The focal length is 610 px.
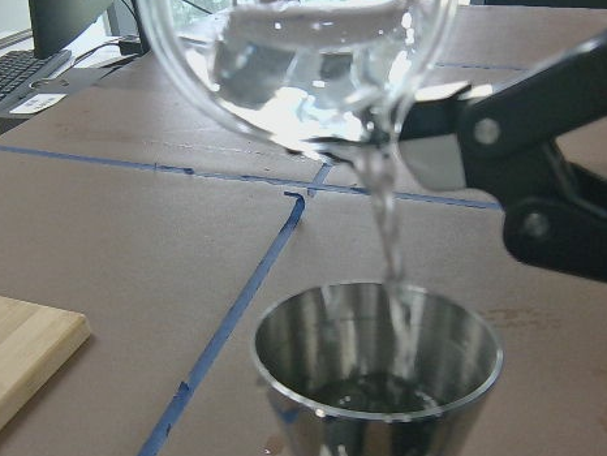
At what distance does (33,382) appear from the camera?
0.371 m

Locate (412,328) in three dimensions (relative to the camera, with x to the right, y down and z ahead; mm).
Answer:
(28, 26, 153)

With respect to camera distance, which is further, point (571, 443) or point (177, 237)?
point (177, 237)

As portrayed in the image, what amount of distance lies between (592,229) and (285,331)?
2.81 inches

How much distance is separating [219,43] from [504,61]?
85.7cm

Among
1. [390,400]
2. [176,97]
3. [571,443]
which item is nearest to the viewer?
[390,400]

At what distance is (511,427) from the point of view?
1.106ft

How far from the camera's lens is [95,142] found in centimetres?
69.7

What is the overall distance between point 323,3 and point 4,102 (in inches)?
43.38

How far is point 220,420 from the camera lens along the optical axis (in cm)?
35.2

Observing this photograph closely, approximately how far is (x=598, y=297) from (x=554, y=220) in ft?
1.161

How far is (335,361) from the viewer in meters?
0.152

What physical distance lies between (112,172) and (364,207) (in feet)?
0.879

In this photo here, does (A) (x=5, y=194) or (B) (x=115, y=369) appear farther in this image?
(A) (x=5, y=194)

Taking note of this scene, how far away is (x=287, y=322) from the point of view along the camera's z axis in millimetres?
146

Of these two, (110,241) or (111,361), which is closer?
(111,361)

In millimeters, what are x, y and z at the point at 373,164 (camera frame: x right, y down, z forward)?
(14, -13, 120)

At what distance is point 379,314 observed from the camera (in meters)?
0.154

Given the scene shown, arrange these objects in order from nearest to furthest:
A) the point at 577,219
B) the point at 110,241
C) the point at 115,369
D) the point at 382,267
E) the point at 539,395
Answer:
1. the point at 577,219
2. the point at 539,395
3. the point at 115,369
4. the point at 382,267
5. the point at 110,241

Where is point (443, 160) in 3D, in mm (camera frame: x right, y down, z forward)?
(29, -14, 123)

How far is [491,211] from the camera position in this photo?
1.745 ft

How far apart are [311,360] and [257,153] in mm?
521

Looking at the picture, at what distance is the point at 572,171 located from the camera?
0.119 meters
